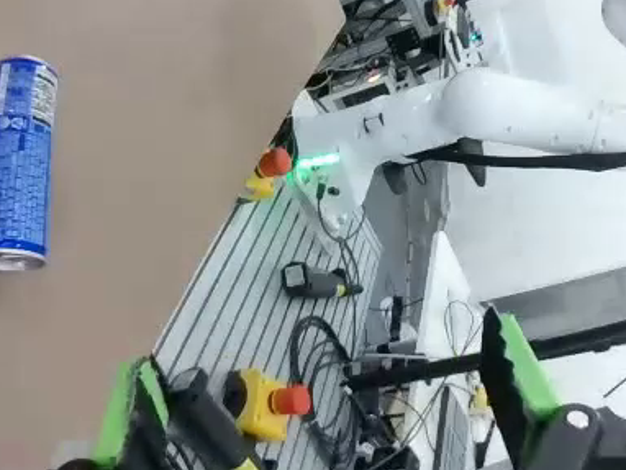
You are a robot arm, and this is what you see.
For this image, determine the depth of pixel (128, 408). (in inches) Approx. 4.7 in.
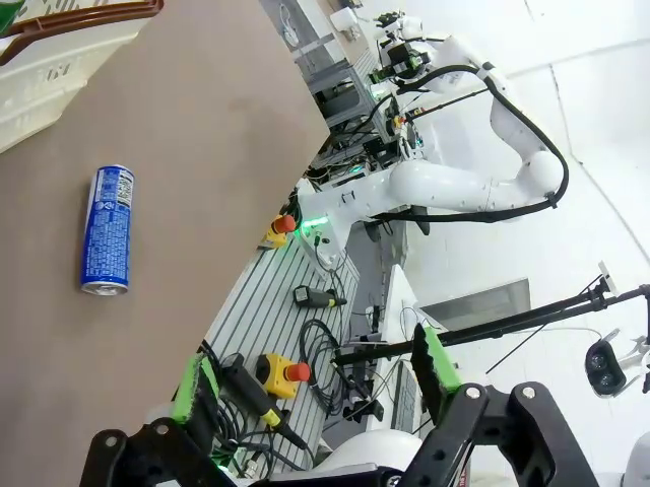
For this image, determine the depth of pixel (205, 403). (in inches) Approx. 4.6 in.
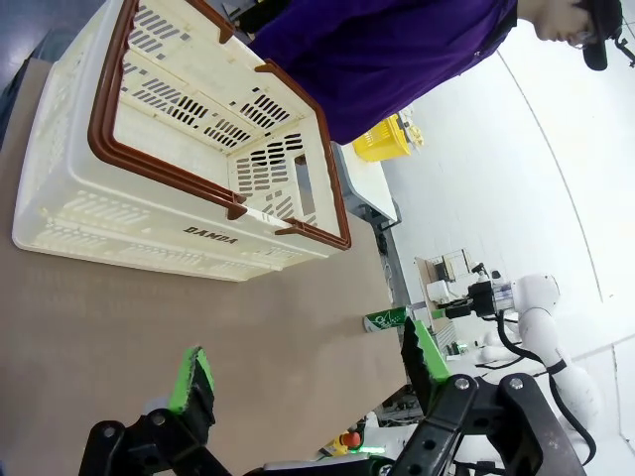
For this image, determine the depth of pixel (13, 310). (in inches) Approx. 10.0 in.
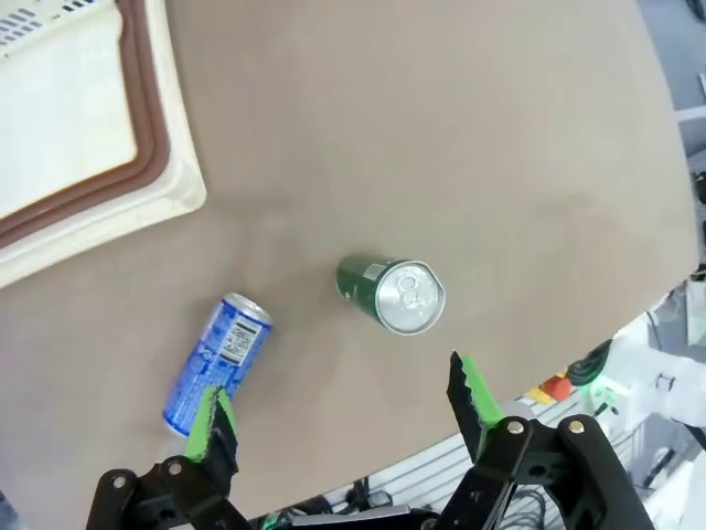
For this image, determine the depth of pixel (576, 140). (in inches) Approx. 18.3 in.
